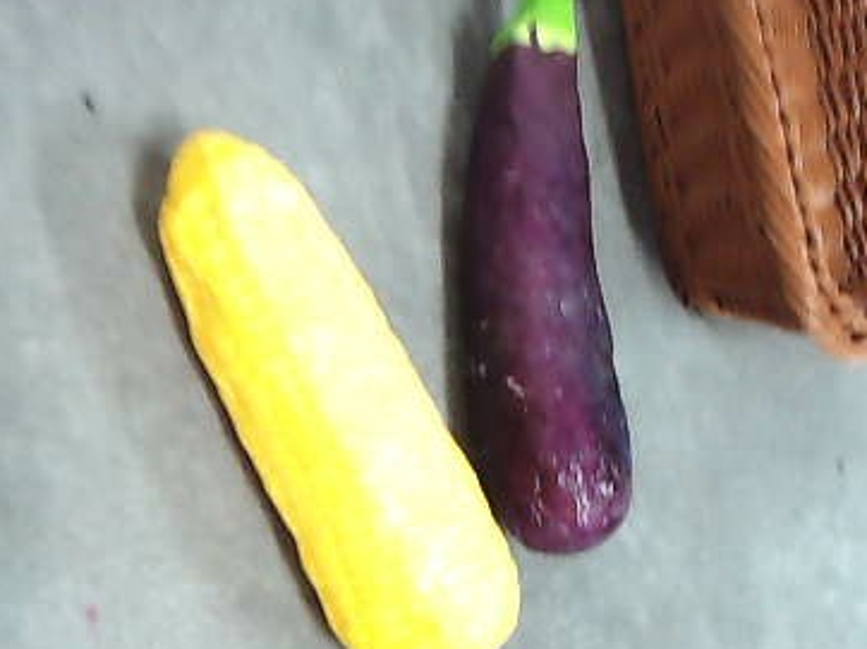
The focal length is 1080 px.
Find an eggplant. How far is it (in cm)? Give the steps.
Pixel: (542, 300)
Edges: (498, 34), (560, 552)
Apparent size = √((560 - 498)² + (552 - 34)²) = 522 px
Physical size ≈ 14.9 cm
Depth = focal length × physical size / apparent size = 1080 × 14.9 / 522 = 30.8 cm
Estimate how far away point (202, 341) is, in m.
0.231
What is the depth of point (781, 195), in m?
0.318
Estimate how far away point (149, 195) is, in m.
0.241
